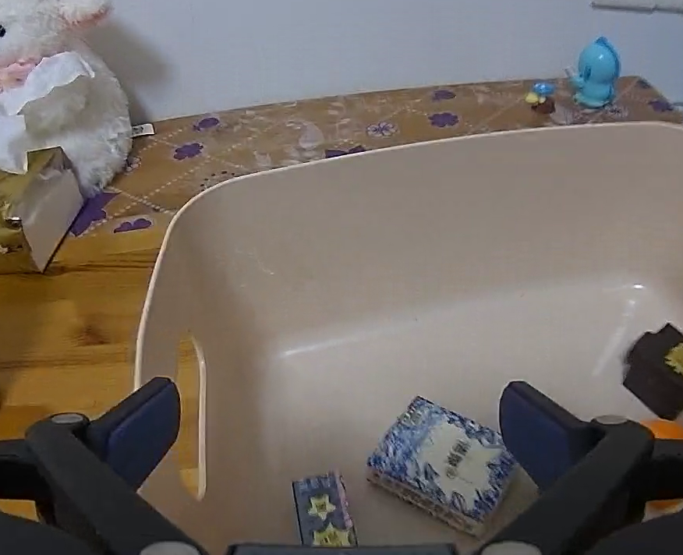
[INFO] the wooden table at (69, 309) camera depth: 39.2 centimetres
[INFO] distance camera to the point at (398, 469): 25.8 centimetres
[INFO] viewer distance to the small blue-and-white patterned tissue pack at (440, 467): 25.5 centimetres
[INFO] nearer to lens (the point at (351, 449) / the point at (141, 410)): the point at (141, 410)
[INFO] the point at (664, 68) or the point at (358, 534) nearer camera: the point at (358, 534)
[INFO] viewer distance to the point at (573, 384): 30.7 centimetres
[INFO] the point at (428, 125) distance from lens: 53.7 centimetres
